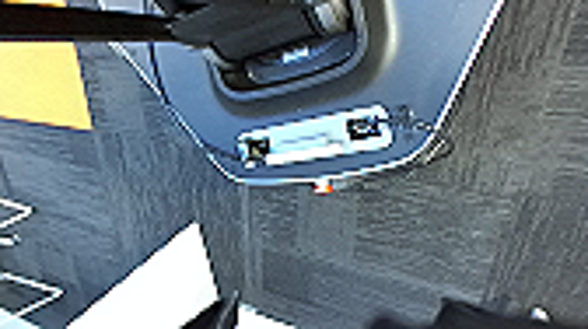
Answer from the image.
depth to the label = 410 millimeters.
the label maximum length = 219 millimeters.
